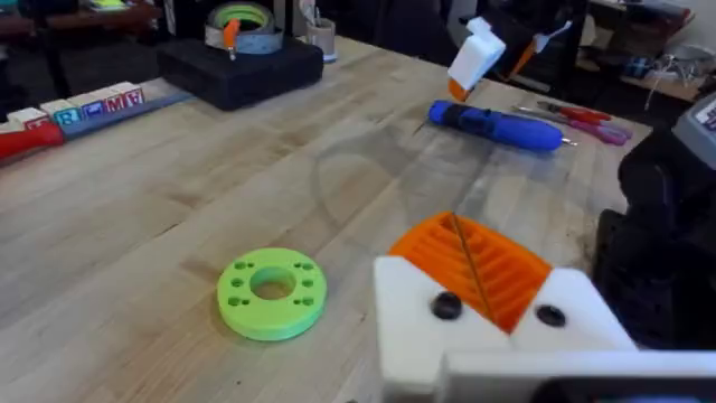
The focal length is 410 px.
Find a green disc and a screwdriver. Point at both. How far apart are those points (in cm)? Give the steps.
Green disc: pixel (274, 273), depth ≈ 35.9 cm
Screwdriver: pixel (520, 132), depth ≈ 61.9 cm
Gap in the image plane ≈ 36.5 cm
Depth gap = 61.9 − 35.9 = 26.0 cm
Total distance = √(gap in the image plane² + depth gap²) = √(36.5² + 26.0²) = 44.8 cm
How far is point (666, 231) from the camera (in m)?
0.356
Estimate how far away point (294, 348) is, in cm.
31.6
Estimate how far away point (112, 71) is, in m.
2.577
